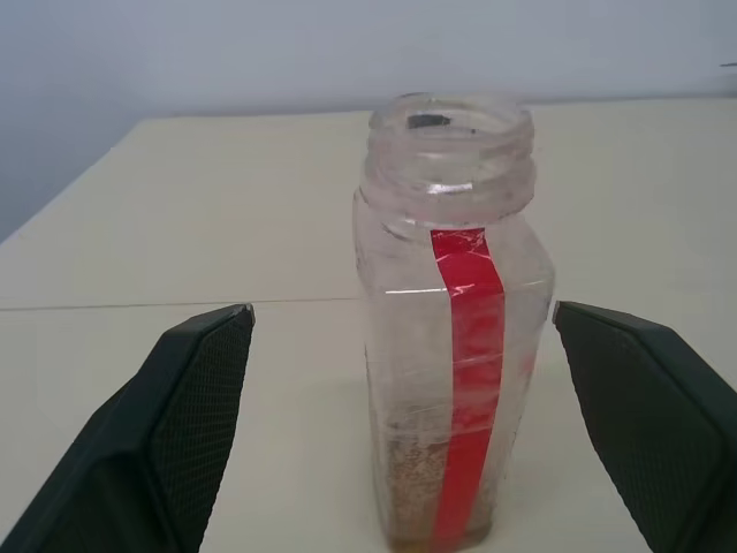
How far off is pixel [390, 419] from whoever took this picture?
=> 13.7 cm
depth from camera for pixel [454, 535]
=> 17.1 cm
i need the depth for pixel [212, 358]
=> 7.7 cm
